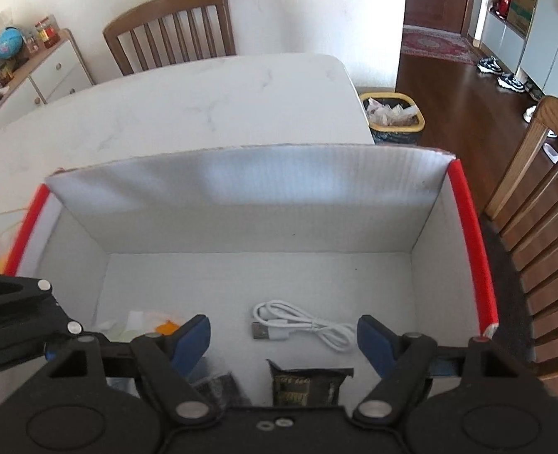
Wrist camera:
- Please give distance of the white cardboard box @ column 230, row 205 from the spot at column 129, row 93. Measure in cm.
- approximately 38.5 centimeters
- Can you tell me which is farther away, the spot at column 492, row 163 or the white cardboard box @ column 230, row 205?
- the spot at column 492, row 163
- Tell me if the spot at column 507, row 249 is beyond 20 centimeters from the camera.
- yep
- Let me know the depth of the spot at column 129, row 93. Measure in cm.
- approximately 44.0 centimeters
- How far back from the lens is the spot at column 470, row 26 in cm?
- approximately 191.1 centimeters
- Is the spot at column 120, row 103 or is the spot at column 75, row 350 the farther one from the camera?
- the spot at column 120, row 103
